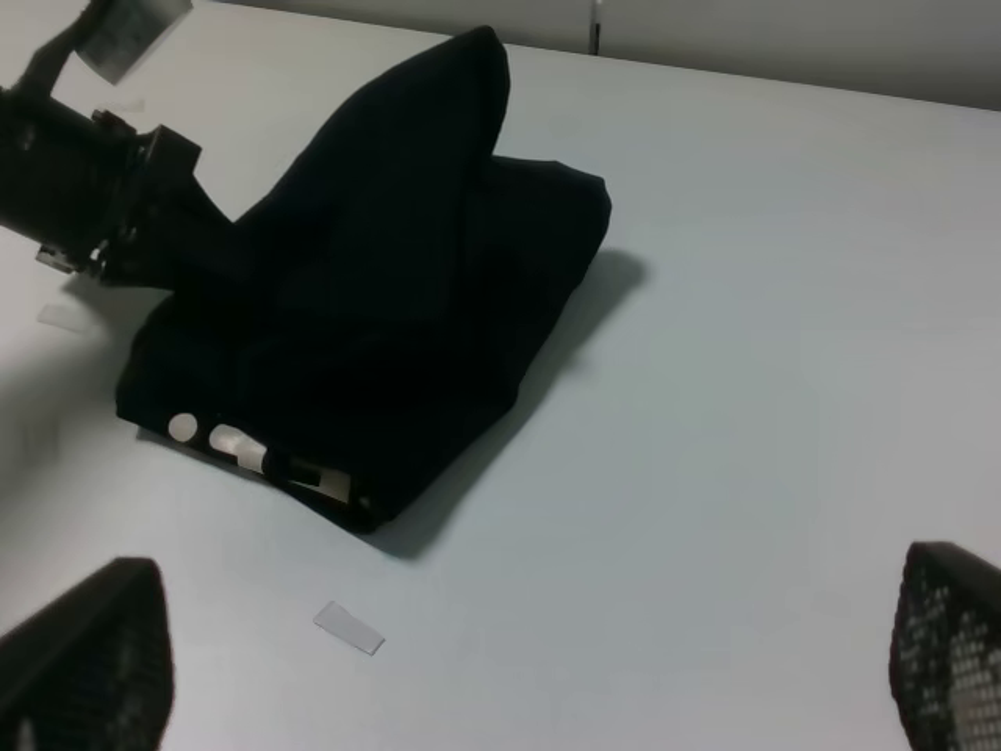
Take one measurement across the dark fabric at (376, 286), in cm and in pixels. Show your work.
Actual size ≈ 15.5 cm
Edge pixels: (272, 192), (510, 407)
Apparent size = sqrt((510 - 272)^2 + (407 - 192)^2) = 321 px
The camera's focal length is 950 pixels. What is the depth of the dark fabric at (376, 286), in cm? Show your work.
Distance = focal length * actual size / apparent size = 950 * 15.5 / 321 = 45.9 cm
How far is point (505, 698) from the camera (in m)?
0.38
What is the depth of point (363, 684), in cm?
38.4
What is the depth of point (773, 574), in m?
0.42
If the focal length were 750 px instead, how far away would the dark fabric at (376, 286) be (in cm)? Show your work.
Distance = focal length * actual size / apparent size = 750 * 15.5 / 321 = 36.2 cm
